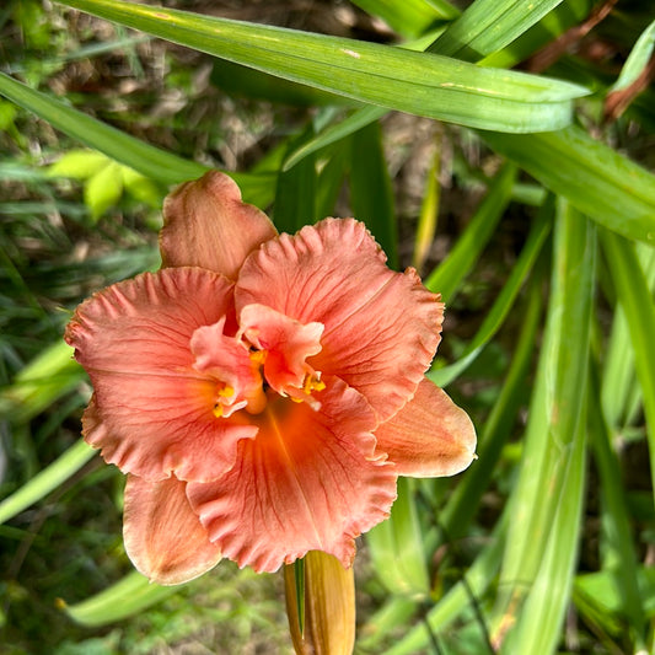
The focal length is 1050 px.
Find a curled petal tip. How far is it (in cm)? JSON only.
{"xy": [211, 225], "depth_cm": 35.9}
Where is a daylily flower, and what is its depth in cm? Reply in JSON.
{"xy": [261, 386], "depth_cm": 36.7}
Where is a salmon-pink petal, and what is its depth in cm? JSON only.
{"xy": [156, 376], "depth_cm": 34.3}
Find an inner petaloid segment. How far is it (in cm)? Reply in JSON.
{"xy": [258, 360], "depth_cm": 35.9}
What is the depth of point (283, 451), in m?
0.358
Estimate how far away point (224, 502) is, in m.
0.347
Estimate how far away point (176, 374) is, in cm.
34.7
